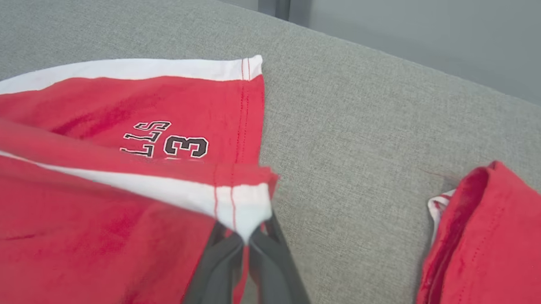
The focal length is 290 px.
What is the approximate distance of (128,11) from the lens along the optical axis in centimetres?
27.9

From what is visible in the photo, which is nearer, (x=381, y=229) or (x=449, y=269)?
(x=449, y=269)

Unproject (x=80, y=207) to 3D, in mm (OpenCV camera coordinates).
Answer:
(-131, 38, 180)

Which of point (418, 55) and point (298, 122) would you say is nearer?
point (298, 122)

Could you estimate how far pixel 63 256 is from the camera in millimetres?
166

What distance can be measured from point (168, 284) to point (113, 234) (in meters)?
0.049

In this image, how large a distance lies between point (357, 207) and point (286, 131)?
7.6 centimetres

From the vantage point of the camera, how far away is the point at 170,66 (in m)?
0.240

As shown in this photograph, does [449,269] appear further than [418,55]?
No

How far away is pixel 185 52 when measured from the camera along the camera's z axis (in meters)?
0.255

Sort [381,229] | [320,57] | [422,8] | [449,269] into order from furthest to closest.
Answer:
[422,8] > [320,57] > [381,229] > [449,269]

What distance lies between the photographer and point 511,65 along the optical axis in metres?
0.520

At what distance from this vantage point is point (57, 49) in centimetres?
25.0

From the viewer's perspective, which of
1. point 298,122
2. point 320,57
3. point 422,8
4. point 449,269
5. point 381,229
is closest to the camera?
point 449,269

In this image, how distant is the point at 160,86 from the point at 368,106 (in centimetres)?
16.8

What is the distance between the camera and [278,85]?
24.5cm

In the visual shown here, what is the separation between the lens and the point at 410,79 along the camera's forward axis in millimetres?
261

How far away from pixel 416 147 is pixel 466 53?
422mm

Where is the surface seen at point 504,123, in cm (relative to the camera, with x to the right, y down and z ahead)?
(18.7, -2.3, 24.6)

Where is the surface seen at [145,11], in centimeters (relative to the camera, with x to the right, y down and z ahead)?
(-12.5, -14.1, 28.1)

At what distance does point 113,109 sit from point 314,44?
0.603ft

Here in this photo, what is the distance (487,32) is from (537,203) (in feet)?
1.391

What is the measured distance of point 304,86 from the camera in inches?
9.70
